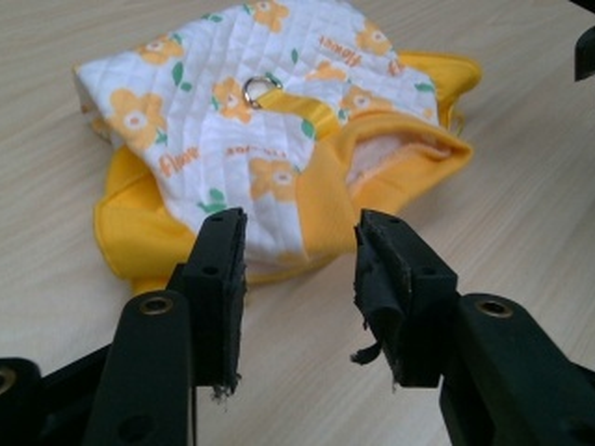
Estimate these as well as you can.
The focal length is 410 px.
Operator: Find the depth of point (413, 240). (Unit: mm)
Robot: 90 mm
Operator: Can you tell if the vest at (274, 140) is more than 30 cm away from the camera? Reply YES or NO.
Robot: NO
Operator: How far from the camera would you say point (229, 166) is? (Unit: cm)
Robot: 18.3 cm
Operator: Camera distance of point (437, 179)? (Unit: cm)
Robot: 21.1 cm
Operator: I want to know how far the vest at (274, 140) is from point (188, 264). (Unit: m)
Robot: 0.132 m
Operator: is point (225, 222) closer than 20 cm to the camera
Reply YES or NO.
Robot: YES
